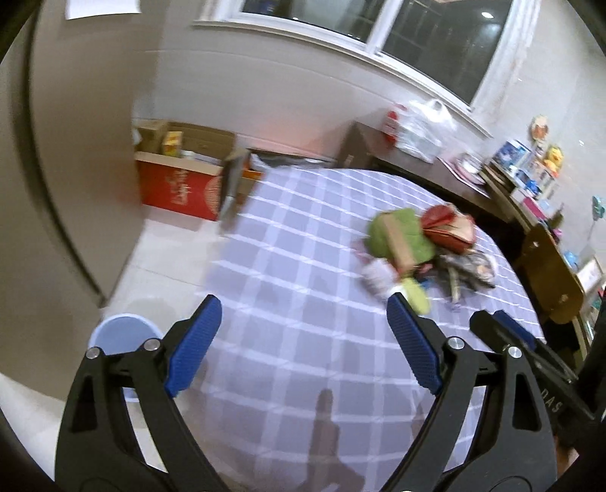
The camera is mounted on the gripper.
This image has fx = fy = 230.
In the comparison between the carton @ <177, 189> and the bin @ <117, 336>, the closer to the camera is the bin.
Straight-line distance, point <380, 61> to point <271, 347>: 1093 mm.
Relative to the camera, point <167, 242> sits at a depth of 954 mm.
